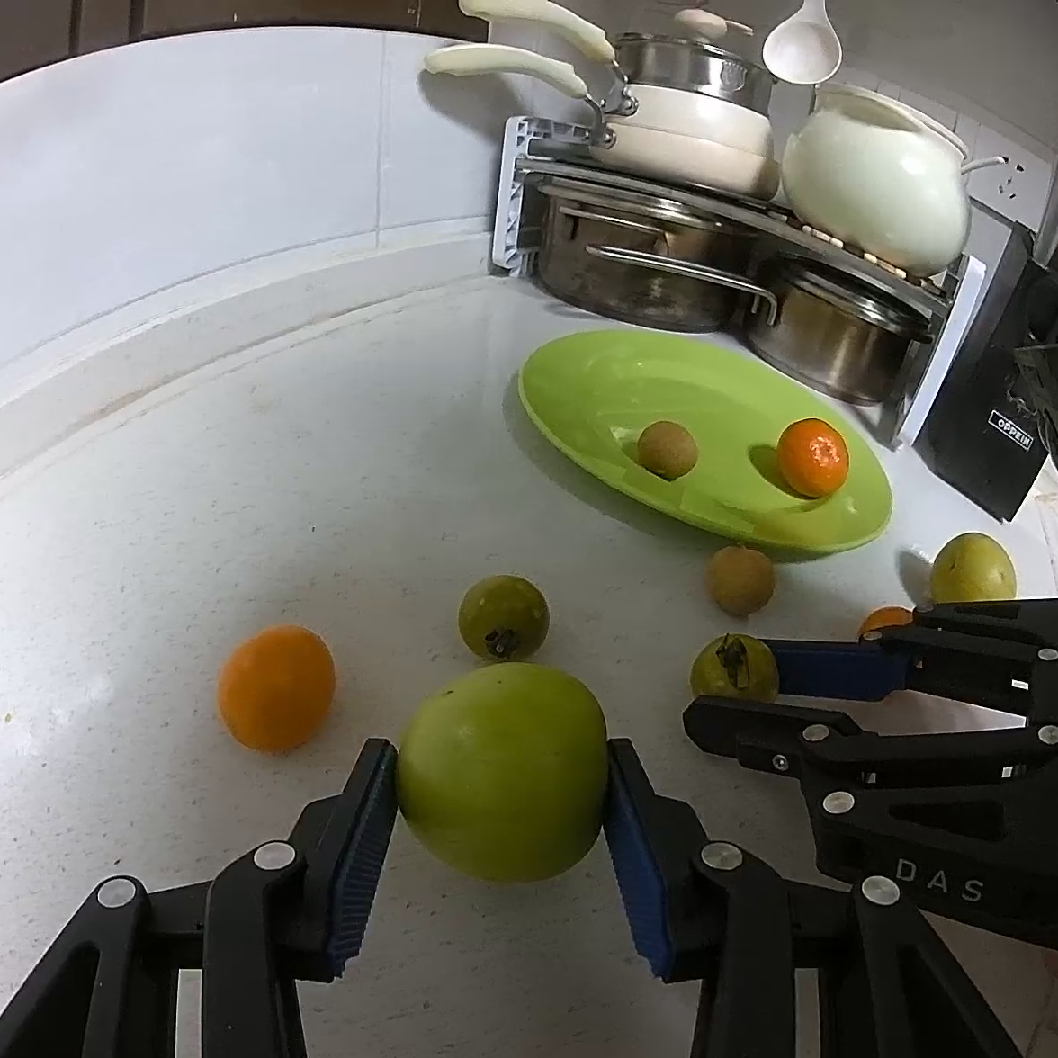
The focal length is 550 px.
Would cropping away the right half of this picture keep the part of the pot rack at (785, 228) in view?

no

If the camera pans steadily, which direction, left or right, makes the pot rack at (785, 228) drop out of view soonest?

left

